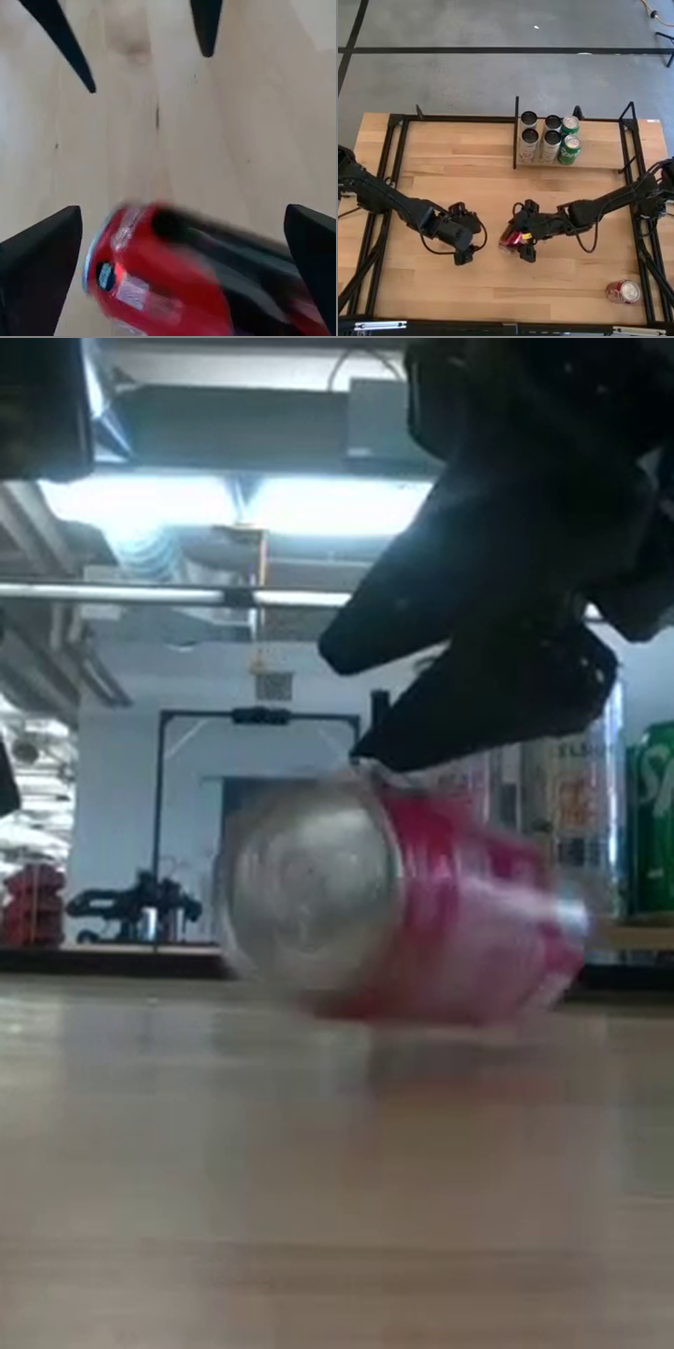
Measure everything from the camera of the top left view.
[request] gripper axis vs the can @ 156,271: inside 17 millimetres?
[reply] No
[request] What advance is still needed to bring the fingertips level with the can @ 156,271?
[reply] 1.0 centimetres
